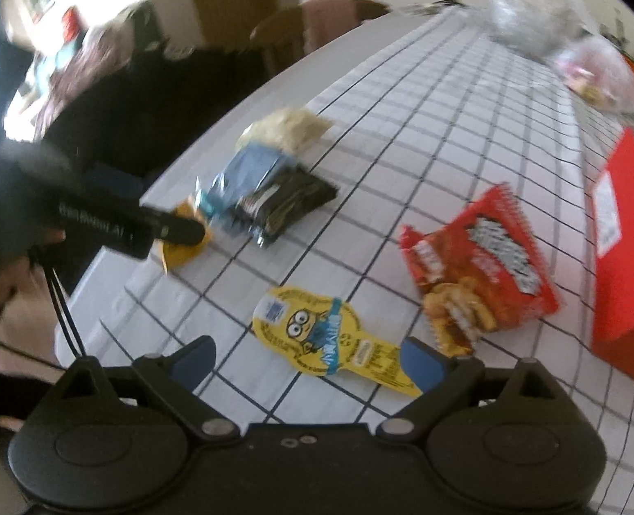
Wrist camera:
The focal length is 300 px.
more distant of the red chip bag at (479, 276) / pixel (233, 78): pixel (233, 78)
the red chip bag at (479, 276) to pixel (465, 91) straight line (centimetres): 33.1
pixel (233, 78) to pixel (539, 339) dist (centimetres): 73.3
